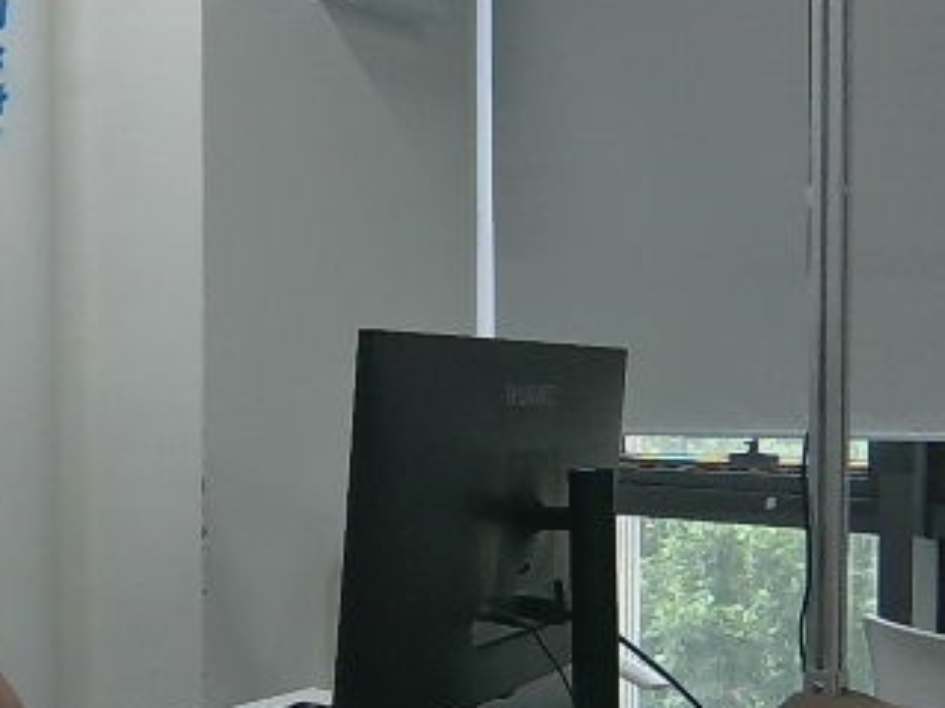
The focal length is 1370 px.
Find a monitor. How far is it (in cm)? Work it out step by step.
Position in the image: (460, 605)
Opposite edges: (476, 705), (500, 338)
Size in pixels = √((500 − 476)² + (705 − 338)²) = 368 px
Real size ≈ 31.6 cm
Distance = focal length × real size ÷ size in pixels = 1370 × 31.6 ÷ 368 = 117.6 cm
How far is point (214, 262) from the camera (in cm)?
239.1
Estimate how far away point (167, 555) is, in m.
2.44
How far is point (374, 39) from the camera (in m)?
2.69
